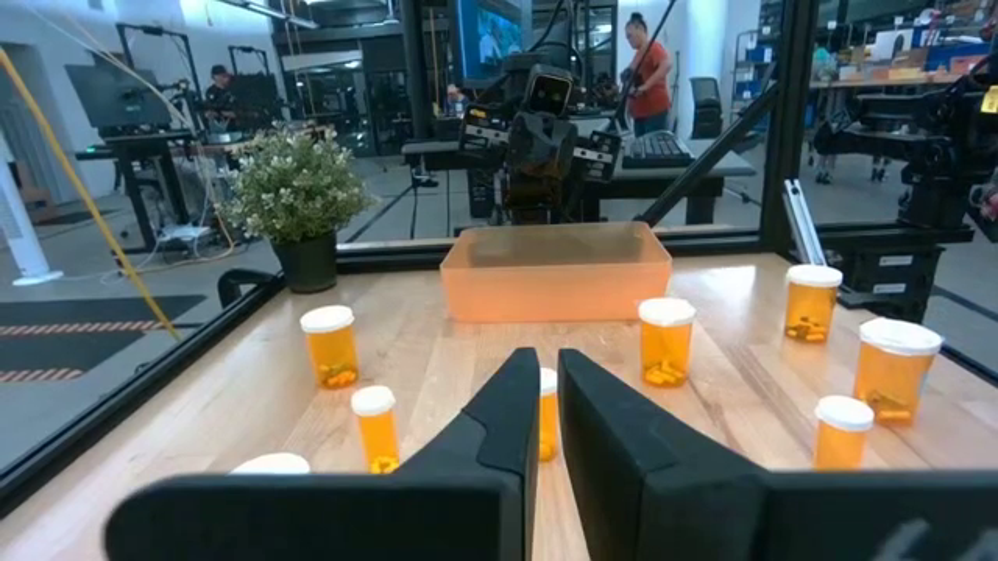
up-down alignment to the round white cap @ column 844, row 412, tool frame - 10.9 centimetres down
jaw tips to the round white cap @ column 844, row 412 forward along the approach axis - 14.5 centimetres
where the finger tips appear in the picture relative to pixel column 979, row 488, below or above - above
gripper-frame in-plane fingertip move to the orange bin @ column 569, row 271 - 5.8 centimetres right; 11.1 centimetres down
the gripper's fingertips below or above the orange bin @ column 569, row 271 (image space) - below
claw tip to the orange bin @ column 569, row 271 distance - 42.1 centimetres
